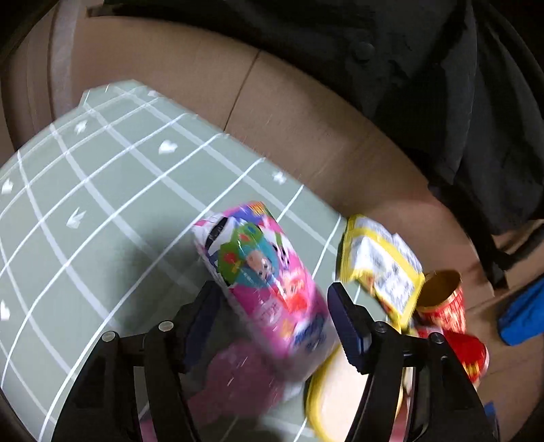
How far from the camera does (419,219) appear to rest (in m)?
0.17

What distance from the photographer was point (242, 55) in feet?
0.45

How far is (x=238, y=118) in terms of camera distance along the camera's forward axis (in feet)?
0.60

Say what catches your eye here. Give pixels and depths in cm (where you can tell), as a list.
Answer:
- red paper cup (442,299): 15.8 cm
- green checked mat (102,204): 10.9 cm
- pink printed pack (265,282): 10.8 cm
- yellow wrapper (381,262): 16.3 cm
- red can (473,357)

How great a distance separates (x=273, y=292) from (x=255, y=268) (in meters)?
0.02

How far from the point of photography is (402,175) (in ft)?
0.51

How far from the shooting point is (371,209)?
0.628 ft

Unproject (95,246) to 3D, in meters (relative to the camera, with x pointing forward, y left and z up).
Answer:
(0.096, 0.112, -0.010)

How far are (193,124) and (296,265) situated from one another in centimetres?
17.0

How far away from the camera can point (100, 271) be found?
9.2 centimetres

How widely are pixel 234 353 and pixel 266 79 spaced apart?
209 mm

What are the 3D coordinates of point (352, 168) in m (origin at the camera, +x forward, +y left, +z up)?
(0.174, -0.072, 0.056)

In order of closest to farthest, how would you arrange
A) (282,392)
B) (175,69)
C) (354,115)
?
(282,392)
(354,115)
(175,69)

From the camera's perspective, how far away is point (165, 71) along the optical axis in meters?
0.17

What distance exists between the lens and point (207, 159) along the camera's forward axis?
168 mm

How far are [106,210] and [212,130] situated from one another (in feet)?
0.42

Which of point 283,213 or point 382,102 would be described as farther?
point 283,213

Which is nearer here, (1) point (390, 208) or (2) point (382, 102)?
(2) point (382, 102)
